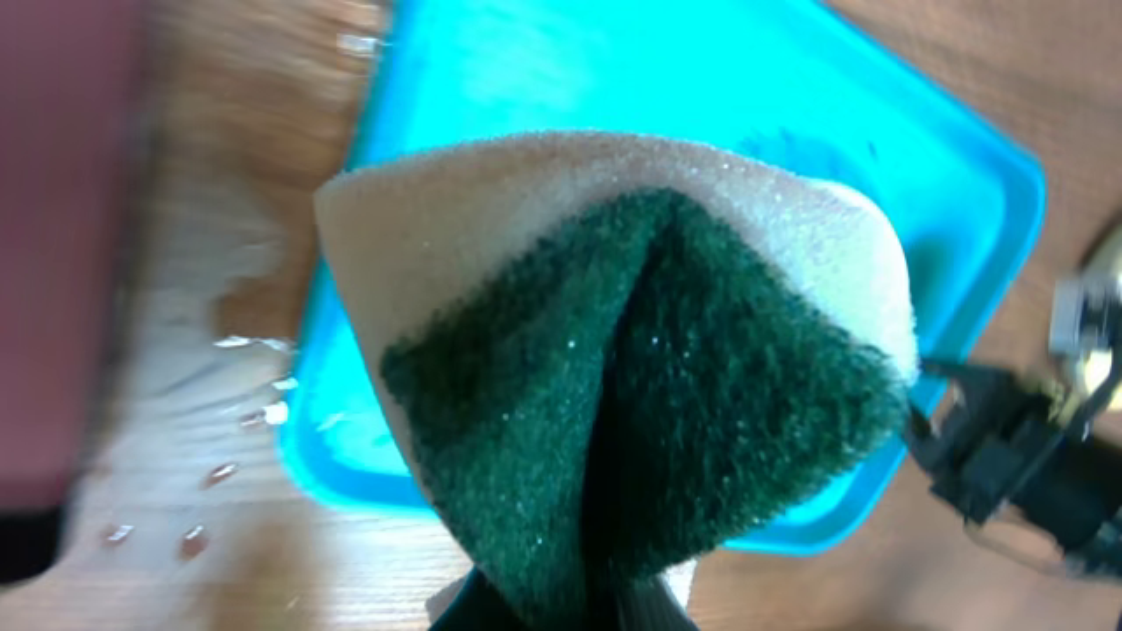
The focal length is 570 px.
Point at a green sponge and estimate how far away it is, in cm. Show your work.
Pixel: (640, 400)
Opposite edges: (529, 251), (735, 535)
Size in the image = sqrt((735 - 529)^2 + (535 - 251)^2) = 351 px
Physical size: about 3.8 cm
Distance from the camera = focal length * physical size / size in the image = 570 * 3.8 / 351 = 6.2 cm
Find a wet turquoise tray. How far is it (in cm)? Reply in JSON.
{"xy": [749, 77], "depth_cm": 27.6}
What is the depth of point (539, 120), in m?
0.251
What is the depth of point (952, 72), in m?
0.320
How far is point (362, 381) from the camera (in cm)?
27.0
